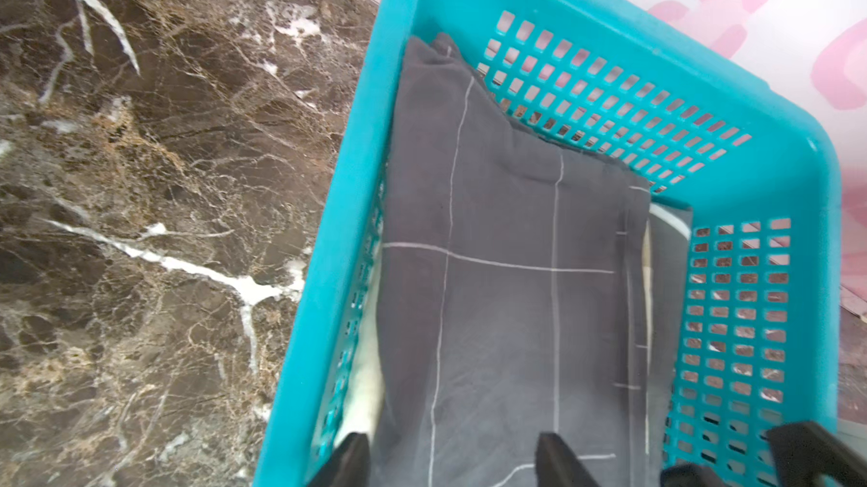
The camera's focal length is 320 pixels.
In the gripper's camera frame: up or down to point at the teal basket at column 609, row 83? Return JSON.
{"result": "up"}
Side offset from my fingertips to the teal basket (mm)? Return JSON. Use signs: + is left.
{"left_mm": -82}
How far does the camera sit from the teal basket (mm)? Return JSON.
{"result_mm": 171}
